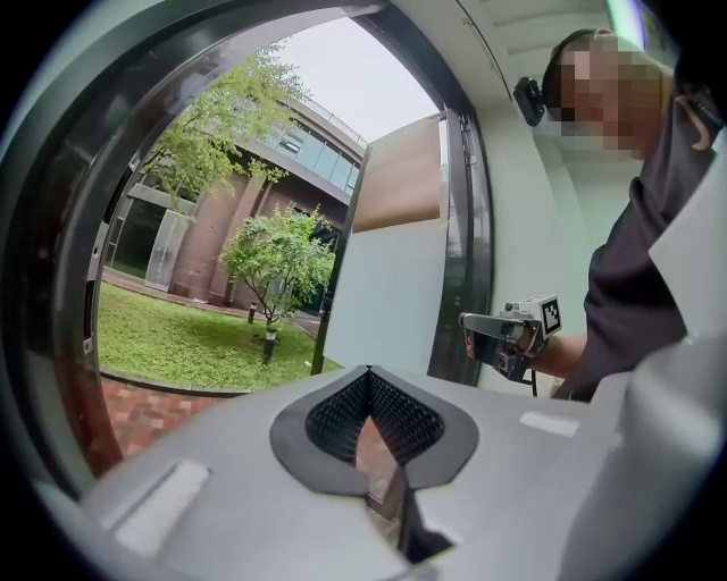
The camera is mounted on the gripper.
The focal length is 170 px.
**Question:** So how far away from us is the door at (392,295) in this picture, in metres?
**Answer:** 0.807 metres

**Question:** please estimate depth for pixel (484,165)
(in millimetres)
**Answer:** 662 millimetres

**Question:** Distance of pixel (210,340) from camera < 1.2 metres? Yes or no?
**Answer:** no

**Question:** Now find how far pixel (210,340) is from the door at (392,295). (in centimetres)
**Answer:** 308.1 centimetres

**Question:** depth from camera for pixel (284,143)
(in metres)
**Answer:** 5.857 metres

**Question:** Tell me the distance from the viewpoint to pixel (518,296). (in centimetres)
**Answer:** 53.5 centimetres

